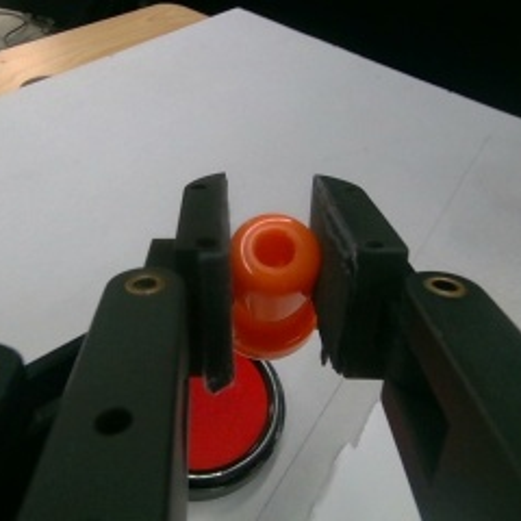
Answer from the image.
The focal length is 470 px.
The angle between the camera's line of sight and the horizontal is 45 deg.
